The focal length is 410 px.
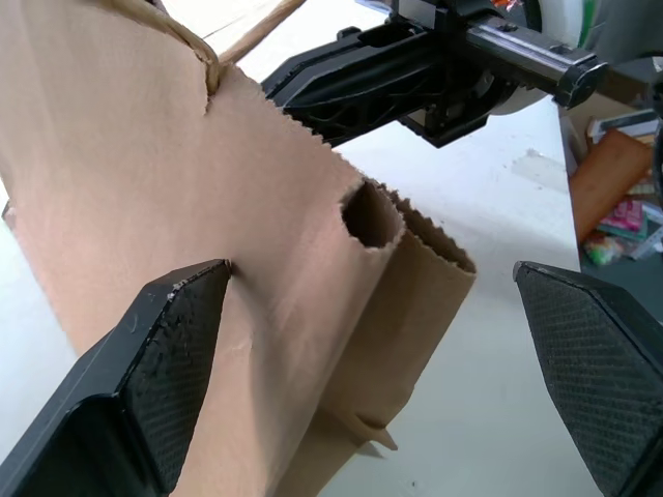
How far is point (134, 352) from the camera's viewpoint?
60mm

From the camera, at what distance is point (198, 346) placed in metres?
0.079

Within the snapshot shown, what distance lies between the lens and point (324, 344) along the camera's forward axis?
3.28 inches

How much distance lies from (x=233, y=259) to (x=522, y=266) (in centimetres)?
6.9

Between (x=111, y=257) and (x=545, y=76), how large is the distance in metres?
0.146

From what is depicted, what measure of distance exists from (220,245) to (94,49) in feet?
0.218

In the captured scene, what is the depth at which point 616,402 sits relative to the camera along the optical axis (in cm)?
6.4

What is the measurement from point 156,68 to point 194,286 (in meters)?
0.059

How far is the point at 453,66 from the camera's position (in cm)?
14.0

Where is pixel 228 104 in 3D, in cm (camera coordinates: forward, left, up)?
(9.6, 2.4, 3.4)

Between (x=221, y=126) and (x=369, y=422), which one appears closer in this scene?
(x=221, y=126)

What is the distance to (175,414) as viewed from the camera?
0.069 meters

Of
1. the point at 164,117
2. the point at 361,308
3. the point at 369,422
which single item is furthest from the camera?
the point at 369,422

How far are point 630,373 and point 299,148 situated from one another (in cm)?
7.1

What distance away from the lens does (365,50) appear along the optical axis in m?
0.129

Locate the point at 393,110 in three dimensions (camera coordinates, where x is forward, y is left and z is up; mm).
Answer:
(139, -21, 47)

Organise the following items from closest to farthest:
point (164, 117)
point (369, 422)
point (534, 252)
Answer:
point (164, 117), point (369, 422), point (534, 252)

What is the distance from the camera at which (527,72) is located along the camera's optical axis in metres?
0.121

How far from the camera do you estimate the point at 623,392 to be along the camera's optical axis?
0.207 ft

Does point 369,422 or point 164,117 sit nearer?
point 164,117

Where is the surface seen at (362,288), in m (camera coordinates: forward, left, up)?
(0.076, -0.006, -0.008)

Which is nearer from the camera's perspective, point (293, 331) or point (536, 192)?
point (293, 331)

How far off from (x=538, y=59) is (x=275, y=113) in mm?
80
